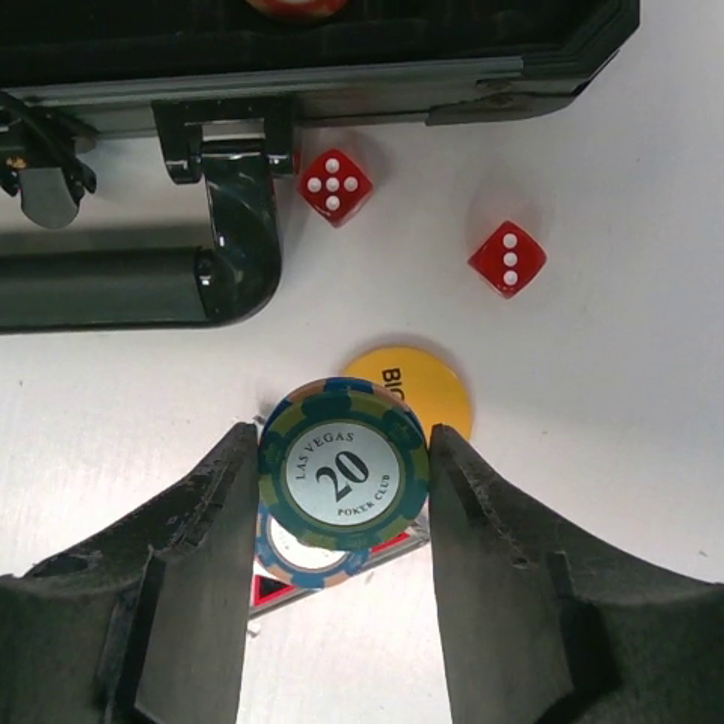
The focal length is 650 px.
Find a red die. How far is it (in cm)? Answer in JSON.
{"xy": [510, 260], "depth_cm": 19.1}
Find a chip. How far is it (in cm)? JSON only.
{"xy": [341, 441], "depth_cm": 14.0}
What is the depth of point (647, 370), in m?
0.21
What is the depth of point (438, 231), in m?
0.21
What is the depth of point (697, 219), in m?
0.20
